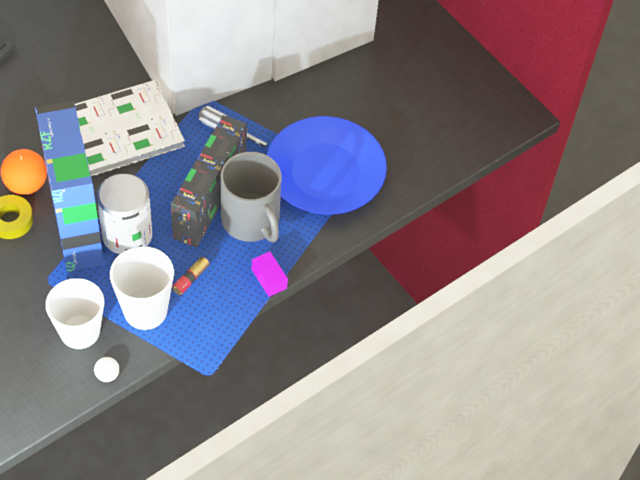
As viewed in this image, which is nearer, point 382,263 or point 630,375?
point 630,375

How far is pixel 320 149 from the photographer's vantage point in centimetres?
221.4

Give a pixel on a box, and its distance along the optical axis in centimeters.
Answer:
(70,185), 190.7 centimeters

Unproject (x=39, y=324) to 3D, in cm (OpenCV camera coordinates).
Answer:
(-40.0, 12.1, 202.7)

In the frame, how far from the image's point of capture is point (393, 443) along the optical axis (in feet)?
5.409

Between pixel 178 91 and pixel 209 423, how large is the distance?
94.2 centimetres

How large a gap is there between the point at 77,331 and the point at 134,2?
1.804 ft

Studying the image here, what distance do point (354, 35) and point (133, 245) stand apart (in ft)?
1.728

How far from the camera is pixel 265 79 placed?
2285 mm

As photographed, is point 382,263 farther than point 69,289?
Yes

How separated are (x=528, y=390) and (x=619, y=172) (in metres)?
1.566

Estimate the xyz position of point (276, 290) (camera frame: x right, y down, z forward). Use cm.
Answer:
(-6.3, 7.4, 206.7)

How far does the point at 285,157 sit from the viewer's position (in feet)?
7.204

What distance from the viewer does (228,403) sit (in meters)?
2.945

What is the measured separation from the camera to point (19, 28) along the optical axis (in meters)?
2.323

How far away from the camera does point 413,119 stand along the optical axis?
2.264 metres

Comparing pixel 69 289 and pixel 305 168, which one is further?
pixel 305 168

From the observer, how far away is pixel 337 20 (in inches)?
88.51

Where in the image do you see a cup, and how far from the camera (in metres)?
(141, 282), 2.038 metres
